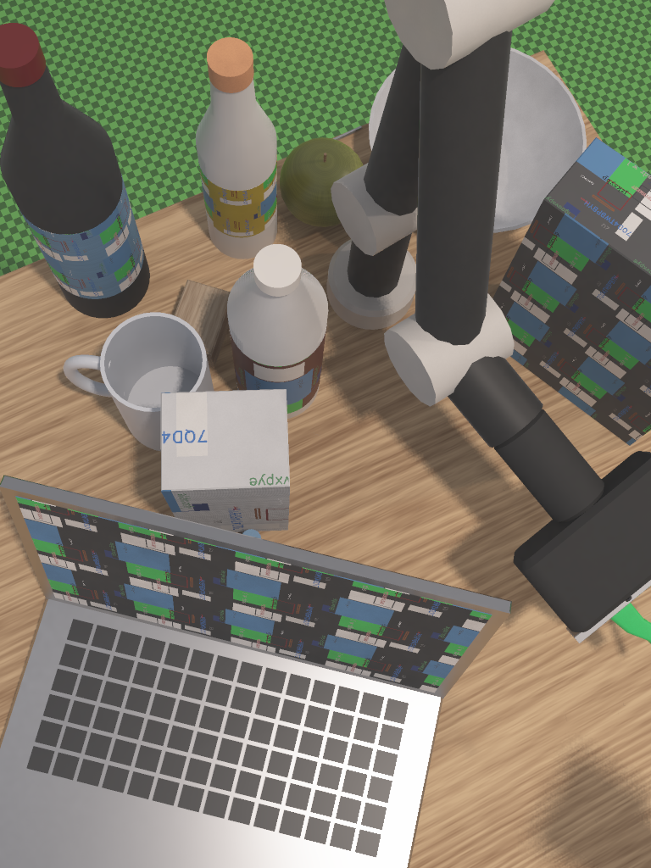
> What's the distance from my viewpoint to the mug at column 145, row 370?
About 79.4 centimeters
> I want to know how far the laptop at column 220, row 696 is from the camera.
About 72.6 centimeters
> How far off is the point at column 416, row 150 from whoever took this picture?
About 57.3 centimeters
